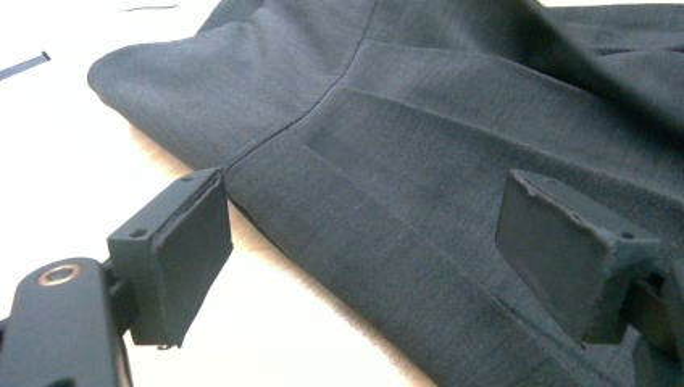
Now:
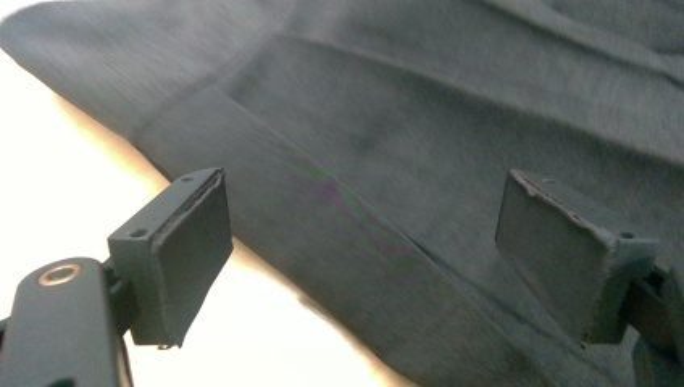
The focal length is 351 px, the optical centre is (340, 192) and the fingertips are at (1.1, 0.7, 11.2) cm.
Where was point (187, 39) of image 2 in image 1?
[261, 85]
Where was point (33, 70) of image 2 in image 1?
[122, 111]
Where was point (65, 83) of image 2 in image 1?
[153, 124]
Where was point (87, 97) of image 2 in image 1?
[174, 139]
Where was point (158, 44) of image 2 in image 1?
[234, 88]
